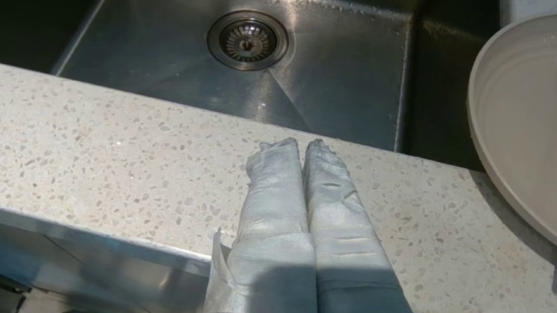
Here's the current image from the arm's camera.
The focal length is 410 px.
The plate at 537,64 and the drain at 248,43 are 394 millimetres apart.
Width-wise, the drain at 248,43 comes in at 118 millimetres.
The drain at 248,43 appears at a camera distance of 603 millimetres.
